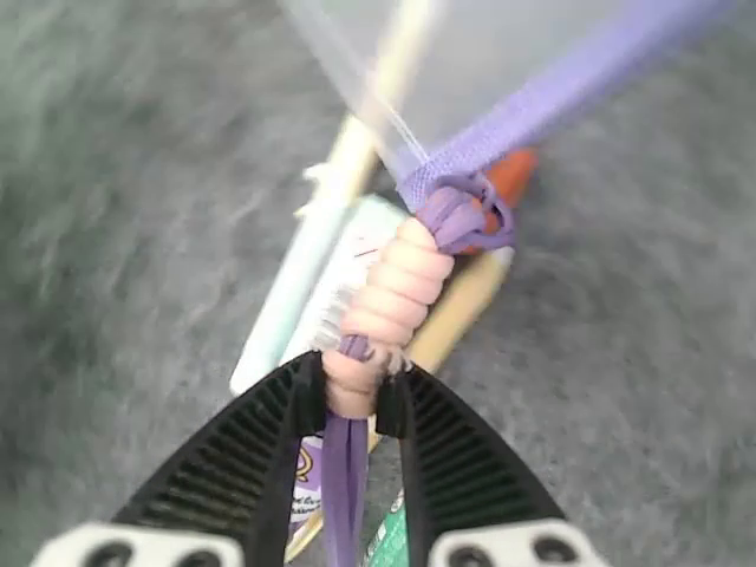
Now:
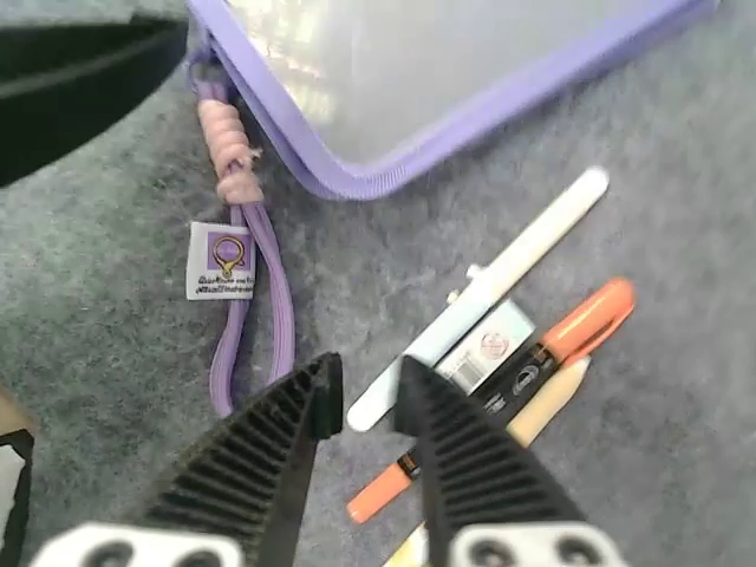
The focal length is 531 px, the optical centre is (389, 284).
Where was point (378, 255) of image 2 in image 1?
[205, 186]
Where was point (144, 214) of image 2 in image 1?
out of view
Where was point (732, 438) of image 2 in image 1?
[697, 274]
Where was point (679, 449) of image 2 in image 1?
[633, 306]
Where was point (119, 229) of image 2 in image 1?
out of view
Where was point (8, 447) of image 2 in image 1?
out of view
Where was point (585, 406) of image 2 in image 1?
[506, 290]
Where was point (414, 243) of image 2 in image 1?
[243, 157]
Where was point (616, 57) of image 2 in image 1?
out of view
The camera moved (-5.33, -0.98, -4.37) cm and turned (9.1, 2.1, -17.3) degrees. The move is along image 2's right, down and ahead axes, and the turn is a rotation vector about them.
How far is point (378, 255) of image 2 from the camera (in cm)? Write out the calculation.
In image 1: (205, 186)
Lens distortion: small
Without the rotation = (205, 186) rotated by (-9.1, -2.1, 17.3) degrees = (213, 217)
Parallax in x = 213 - 378 = -165 px
Pixels from centre = 213 - 389 = -176 px
Depth = (focal length * move right - pixels from centre * move ahead) / parallax = (531 * (-5.33) - (-176) * (-4.37)) / (-165) = (-2830.23 - 769.12) / (-165) = -3599.35 / (-165) = 21.8 cm
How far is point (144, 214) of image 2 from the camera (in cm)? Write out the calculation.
In image 1: out of view, so can't triangulate
Estimated depth: about 21.7 cm
